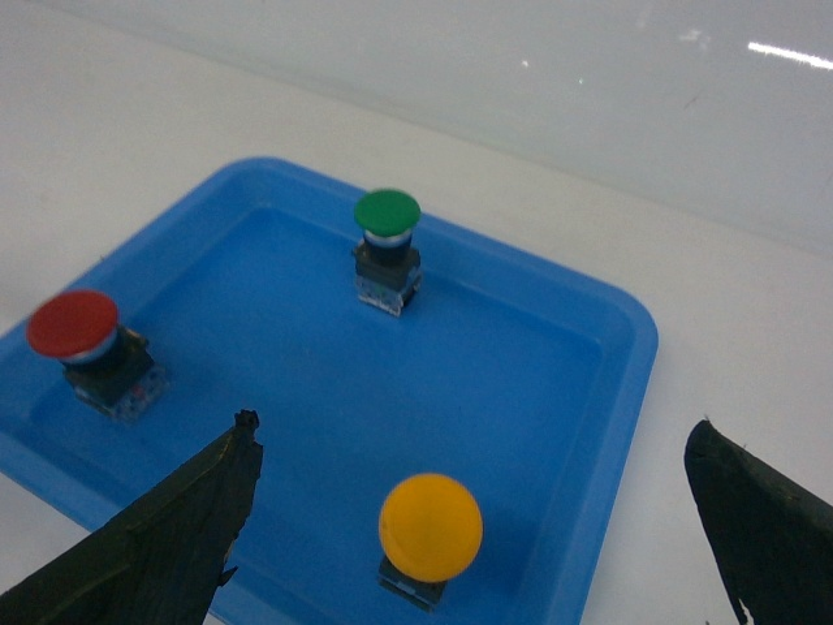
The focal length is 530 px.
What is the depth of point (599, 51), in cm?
42.0
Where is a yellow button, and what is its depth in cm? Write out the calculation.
Position in the image: (430, 527)
Opposite edges: (431, 473), (431, 582)
Size in the image = 582 - 473 = 109 px
Physical size: about 3.8 cm
Distance = focal length * physical size / size in the image = 530 * 3.8 / 109 = 18.5 cm
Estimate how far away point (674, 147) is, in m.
0.433
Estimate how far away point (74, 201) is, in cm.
40.4
